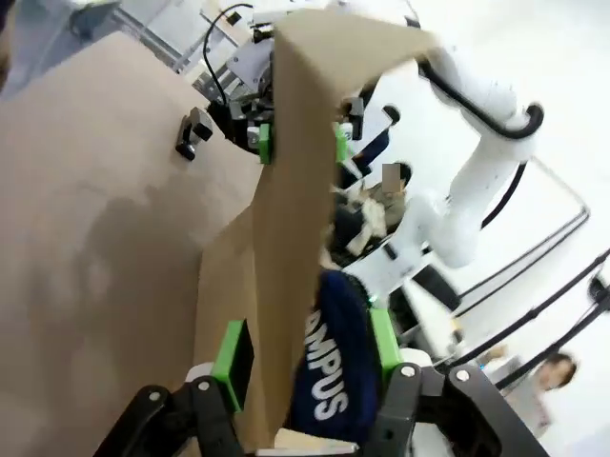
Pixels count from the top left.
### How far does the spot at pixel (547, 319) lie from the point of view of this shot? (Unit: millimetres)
1937mm

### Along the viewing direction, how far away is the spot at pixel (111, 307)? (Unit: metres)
0.232m

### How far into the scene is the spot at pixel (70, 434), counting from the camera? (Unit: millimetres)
144mm

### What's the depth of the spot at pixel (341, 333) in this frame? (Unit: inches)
12.5in

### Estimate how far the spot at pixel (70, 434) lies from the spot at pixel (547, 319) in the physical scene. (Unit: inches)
102.3in

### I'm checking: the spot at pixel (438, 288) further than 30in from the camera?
yes

